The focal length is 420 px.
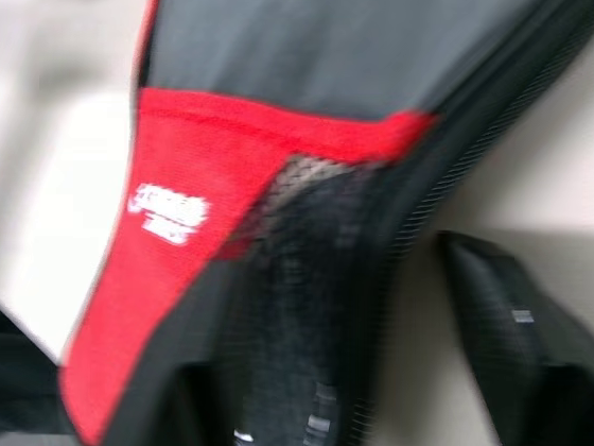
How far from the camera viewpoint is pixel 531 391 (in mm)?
64

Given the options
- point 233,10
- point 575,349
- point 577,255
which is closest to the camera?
point 575,349

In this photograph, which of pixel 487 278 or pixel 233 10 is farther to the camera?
pixel 233 10

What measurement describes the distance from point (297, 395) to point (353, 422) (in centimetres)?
1.3

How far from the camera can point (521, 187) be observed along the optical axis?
0.096 metres

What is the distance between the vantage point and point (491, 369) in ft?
0.249

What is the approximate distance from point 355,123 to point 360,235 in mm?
25

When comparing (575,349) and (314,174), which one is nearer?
(575,349)

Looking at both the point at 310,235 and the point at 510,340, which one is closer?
the point at 510,340

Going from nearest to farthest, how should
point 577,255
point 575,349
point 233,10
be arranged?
1. point 575,349
2. point 577,255
3. point 233,10

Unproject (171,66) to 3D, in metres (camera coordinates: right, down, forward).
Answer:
(-0.043, -0.053, 0.141)

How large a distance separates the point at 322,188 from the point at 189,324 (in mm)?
43

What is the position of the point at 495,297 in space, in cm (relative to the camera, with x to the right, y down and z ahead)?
(3.6, 1.3, 7.4)

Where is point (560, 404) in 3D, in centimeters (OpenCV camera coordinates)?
(4.2, 2.9, 6.5)

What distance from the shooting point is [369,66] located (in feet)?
0.324

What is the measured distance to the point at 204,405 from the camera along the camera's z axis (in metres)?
0.066

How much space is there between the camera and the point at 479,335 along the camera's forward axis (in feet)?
0.259

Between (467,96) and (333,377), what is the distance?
2.52 inches

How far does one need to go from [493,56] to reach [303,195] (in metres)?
0.049

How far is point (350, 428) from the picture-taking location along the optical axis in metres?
0.090

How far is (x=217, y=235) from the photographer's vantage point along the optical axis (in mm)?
108

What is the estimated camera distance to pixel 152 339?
0.069 meters

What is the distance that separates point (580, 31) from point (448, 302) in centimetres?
6.1
